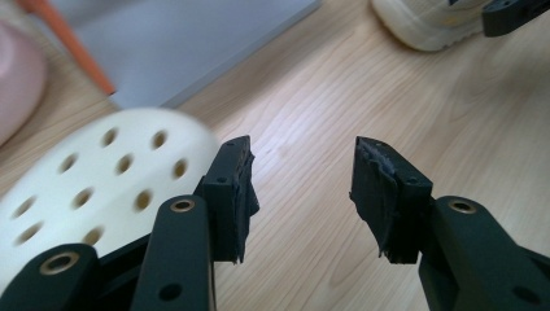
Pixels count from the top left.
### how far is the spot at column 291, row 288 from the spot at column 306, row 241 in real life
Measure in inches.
I get 1.2 inches.

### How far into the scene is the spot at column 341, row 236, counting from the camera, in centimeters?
The camera is 19.9 centimeters from the spot at column 341, row 236.

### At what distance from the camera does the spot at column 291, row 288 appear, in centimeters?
Its depth is about 18.0 centimeters.

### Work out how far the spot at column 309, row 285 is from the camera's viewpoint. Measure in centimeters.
The depth is 18.2 centimeters.

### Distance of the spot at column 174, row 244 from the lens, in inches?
2.4 inches from the camera.

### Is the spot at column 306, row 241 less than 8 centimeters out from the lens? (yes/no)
No

